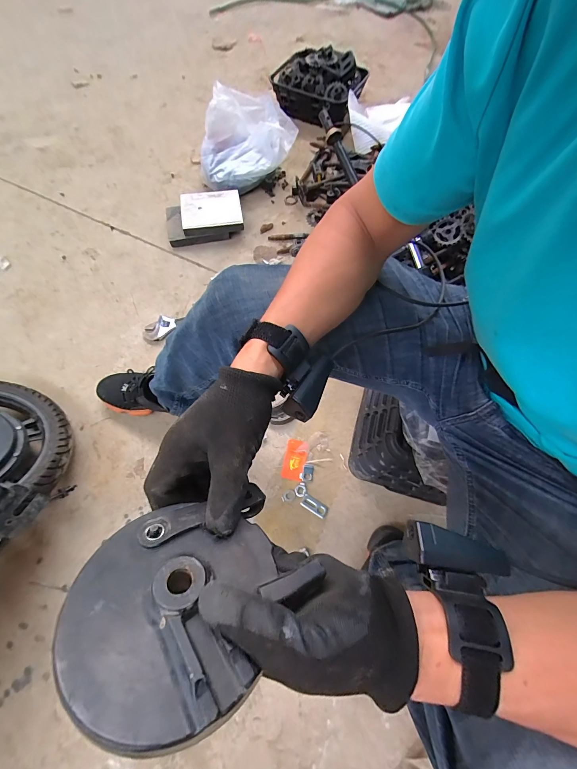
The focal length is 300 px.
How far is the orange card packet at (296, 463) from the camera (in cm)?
71.7
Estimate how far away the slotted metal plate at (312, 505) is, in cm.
67.5
